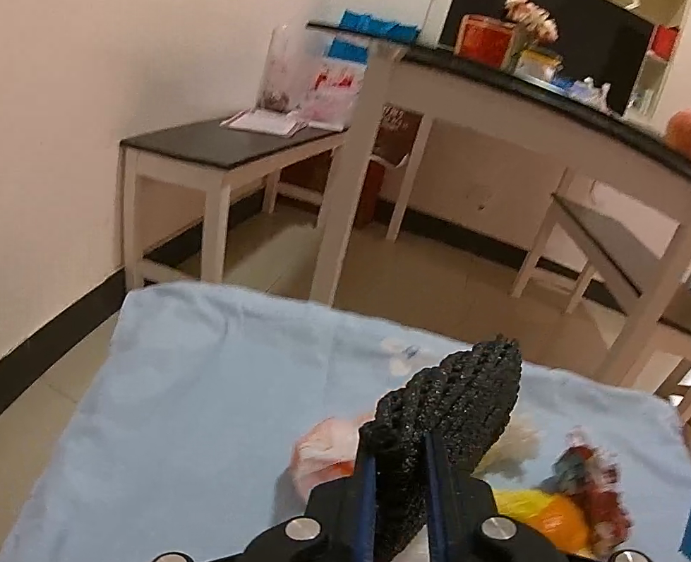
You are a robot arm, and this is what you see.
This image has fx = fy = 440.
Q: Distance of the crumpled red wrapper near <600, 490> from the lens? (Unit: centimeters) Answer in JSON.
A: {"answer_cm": 21.8}
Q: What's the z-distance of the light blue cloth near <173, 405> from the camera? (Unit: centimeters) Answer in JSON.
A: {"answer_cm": 26.3}
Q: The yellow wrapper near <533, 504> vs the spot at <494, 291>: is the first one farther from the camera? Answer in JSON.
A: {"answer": false}
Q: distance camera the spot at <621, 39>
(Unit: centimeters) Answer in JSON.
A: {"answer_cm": 114.3}
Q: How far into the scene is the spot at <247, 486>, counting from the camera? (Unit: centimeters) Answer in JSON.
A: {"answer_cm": 22.9}
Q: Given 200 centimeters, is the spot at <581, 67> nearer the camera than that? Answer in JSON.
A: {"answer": true}
